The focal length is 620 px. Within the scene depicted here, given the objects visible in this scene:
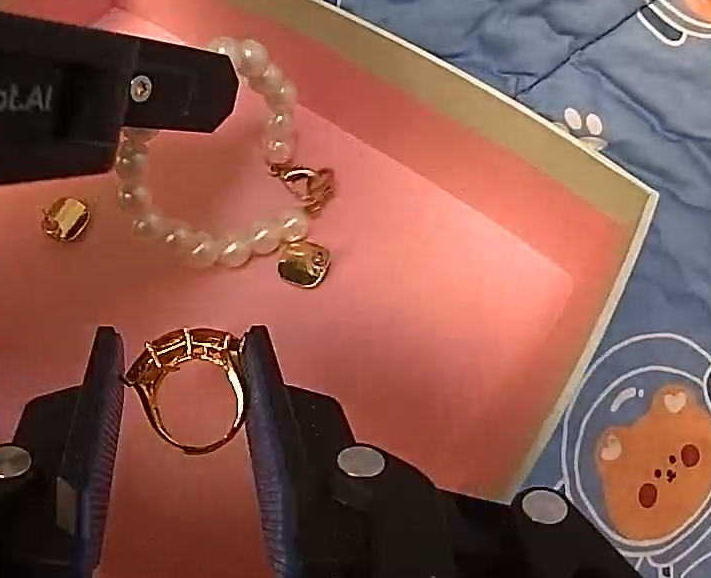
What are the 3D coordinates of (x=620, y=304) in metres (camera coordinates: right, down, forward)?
(0.083, 0.008, 0.179)

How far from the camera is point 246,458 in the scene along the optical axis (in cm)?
15.4

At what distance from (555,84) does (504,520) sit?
16.6cm

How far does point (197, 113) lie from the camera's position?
5.07 inches

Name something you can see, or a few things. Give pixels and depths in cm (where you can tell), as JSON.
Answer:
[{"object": "gold ring", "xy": [190, 391]}, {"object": "bracelet", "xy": [231, 240]}, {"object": "gold clasp", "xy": [304, 180], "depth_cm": 18.3}]

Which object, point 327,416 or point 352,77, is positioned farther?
point 352,77

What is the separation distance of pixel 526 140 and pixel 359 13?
95mm

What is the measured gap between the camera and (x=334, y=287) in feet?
0.567

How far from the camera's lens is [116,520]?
0.469ft

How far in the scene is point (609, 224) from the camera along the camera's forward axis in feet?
0.501

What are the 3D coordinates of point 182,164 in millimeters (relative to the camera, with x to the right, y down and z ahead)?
(-53, -38, 182)

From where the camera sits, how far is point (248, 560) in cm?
14.4

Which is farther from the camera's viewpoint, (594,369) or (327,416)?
(594,369)

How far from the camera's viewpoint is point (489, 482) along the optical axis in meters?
0.122

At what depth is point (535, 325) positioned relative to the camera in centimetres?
17.5

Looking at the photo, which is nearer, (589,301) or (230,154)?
(589,301)

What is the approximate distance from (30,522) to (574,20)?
210mm

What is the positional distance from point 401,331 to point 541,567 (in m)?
0.106
